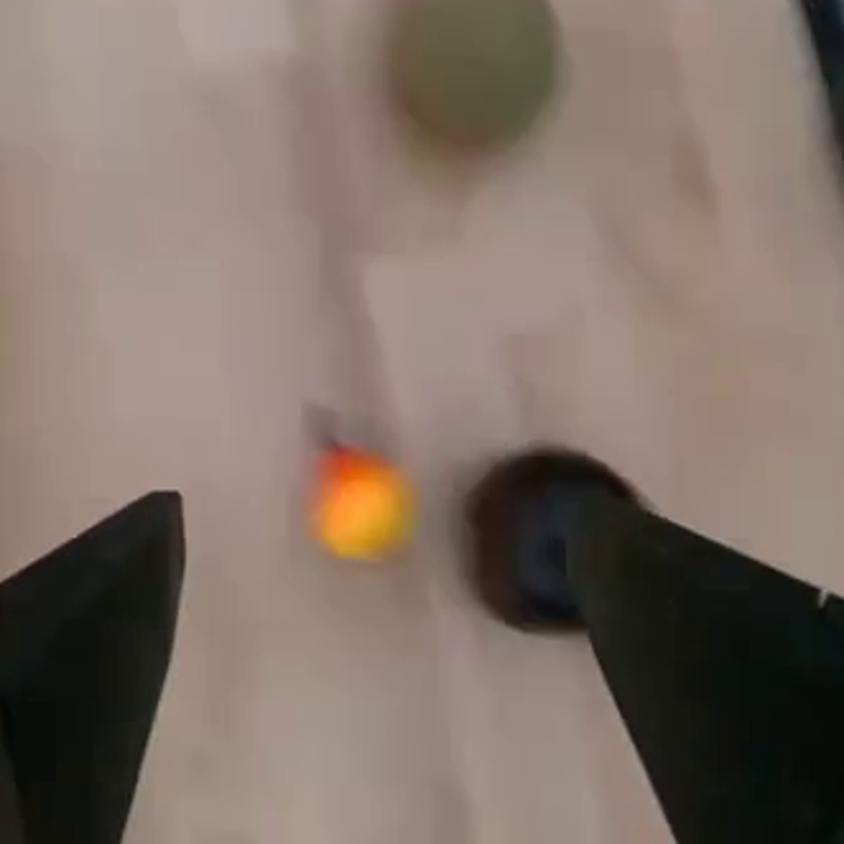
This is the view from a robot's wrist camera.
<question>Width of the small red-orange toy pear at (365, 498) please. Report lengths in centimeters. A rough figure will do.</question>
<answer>3 cm</answer>
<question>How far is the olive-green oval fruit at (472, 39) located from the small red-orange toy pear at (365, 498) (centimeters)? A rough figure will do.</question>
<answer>15 cm</answer>
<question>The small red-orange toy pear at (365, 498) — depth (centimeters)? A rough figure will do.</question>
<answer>25 cm</answer>
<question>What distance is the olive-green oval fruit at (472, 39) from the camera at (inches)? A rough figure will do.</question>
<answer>10 in</answer>
